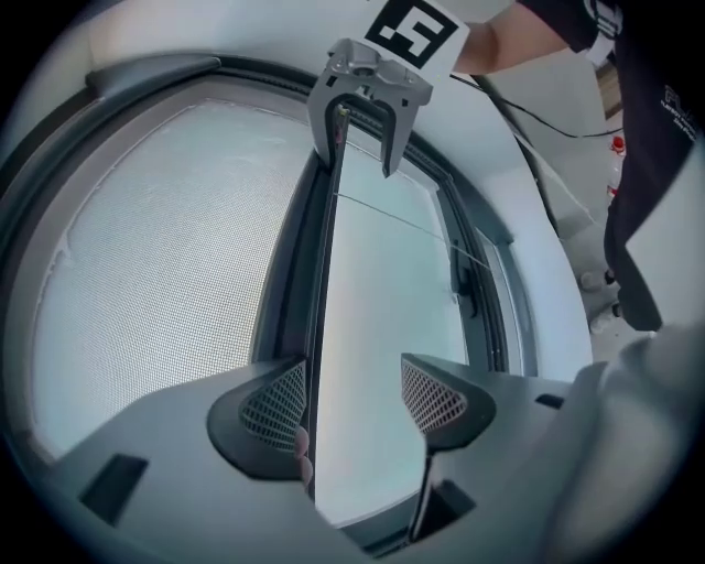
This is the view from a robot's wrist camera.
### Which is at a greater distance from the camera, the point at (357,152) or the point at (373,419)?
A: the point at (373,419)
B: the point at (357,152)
B

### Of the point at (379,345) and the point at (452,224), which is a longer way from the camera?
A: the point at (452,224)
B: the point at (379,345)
A

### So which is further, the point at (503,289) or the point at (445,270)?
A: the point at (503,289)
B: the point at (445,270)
A

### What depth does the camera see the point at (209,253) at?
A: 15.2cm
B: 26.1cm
A

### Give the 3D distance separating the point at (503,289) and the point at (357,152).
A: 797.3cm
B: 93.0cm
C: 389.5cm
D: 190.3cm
B

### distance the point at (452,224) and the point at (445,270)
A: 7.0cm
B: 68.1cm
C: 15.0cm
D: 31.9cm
C

